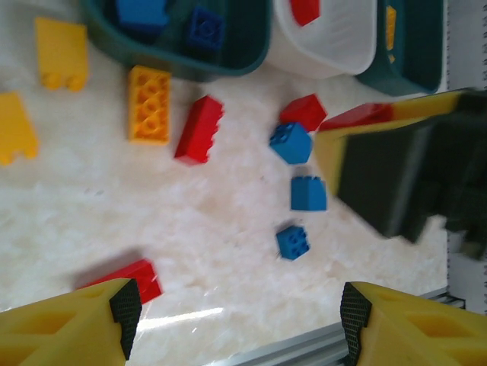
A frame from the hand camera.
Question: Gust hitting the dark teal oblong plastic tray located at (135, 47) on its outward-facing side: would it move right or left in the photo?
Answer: right

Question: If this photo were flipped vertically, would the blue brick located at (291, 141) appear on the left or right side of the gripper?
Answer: right

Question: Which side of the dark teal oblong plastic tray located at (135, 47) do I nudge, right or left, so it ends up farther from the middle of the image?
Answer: right

